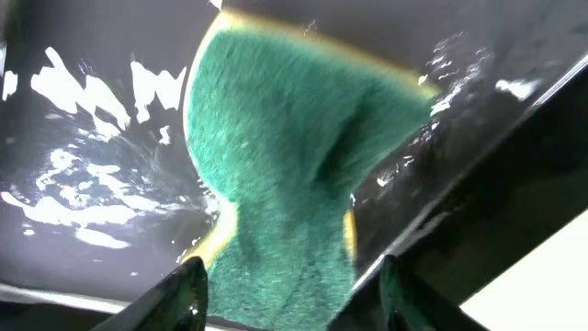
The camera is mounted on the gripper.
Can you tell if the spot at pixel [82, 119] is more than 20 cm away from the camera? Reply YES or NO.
NO.
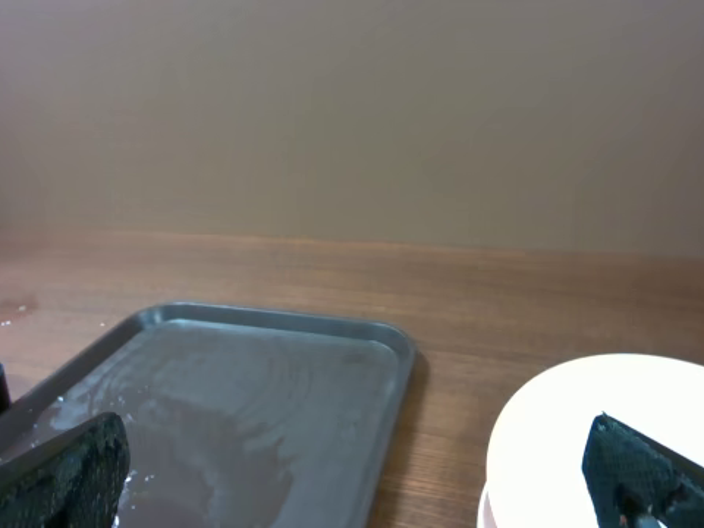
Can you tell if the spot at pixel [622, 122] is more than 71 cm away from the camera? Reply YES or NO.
NO.
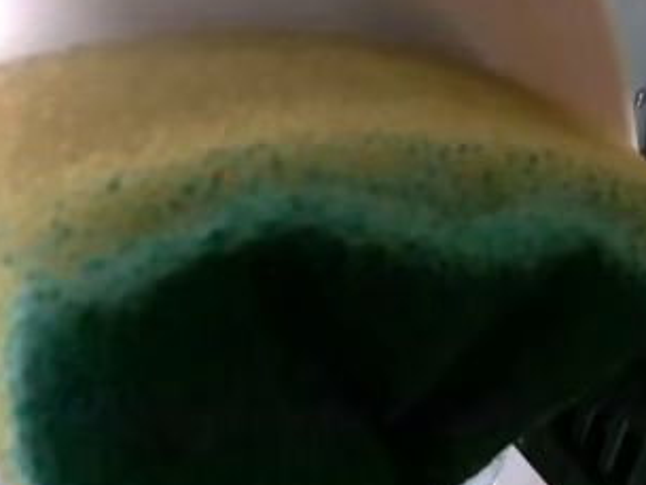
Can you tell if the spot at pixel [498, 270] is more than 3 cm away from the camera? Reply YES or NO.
YES.
